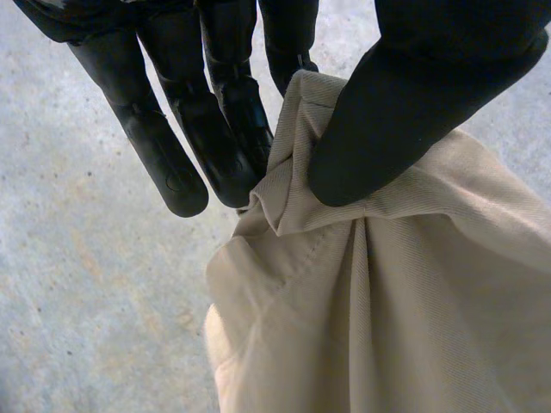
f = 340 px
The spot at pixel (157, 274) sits 62 centimetres from the camera.
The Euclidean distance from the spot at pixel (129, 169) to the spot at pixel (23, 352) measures 36 centimetres.
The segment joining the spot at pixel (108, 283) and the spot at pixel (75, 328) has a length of 9 centimetres.
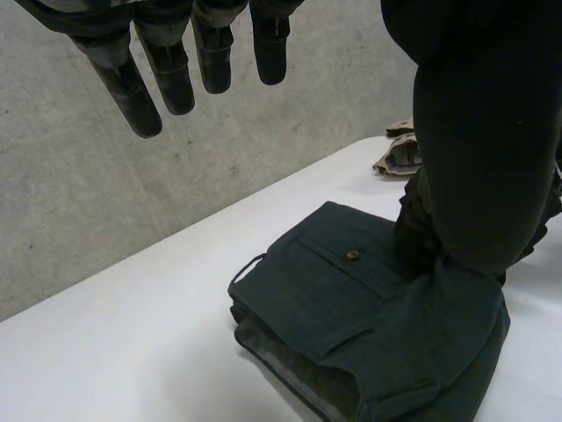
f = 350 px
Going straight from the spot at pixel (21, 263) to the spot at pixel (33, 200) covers 11 centimetres.
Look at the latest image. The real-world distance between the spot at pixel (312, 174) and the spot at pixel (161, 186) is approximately 35 centimetres.
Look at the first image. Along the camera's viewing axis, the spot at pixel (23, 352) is 57 centimetres out.
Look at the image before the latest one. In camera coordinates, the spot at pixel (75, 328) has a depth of 58 centimetres.
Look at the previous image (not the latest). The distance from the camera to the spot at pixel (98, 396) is 56 centimetres.
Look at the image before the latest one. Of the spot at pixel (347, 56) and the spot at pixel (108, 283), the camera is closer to the spot at pixel (108, 283).
